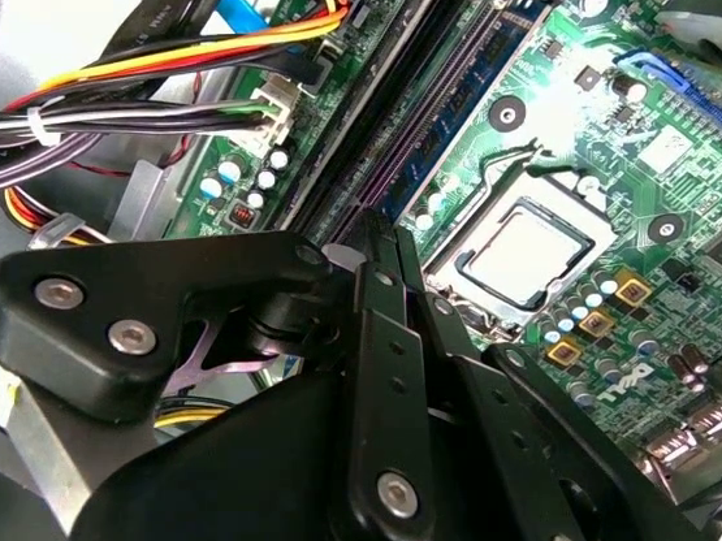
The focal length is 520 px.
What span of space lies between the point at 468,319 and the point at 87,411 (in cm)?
16.6

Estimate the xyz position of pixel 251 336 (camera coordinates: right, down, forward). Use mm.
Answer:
(-23, 14, 109)

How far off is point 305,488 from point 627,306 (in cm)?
18.3

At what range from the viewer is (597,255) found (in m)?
0.193

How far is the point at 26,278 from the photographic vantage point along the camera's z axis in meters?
0.070

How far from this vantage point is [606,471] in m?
0.093

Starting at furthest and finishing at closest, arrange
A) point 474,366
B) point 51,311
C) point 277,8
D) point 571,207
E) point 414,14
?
point 571,207
point 277,8
point 414,14
point 474,366
point 51,311

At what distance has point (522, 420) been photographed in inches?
3.49

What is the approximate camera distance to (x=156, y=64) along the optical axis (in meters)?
0.118

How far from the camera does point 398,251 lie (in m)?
0.145

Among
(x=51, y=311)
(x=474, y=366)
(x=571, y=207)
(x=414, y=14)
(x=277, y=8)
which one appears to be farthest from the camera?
(x=571, y=207)

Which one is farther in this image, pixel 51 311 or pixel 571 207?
pixel 571 207

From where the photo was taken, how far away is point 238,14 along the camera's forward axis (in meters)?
0.126

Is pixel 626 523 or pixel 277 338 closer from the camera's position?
pixel 626 523

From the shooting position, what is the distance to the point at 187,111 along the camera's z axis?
13.2cm

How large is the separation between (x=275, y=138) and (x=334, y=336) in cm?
7.8

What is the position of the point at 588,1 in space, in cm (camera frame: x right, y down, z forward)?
(6.7, -7.9, 15.4)

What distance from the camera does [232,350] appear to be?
0.109m

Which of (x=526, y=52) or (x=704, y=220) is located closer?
(x=526, y=52)

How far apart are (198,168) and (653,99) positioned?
0.156 meters

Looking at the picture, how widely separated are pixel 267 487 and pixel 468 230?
0.144 m

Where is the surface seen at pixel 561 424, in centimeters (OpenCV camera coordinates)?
(3.9, 3.0, 10.2)
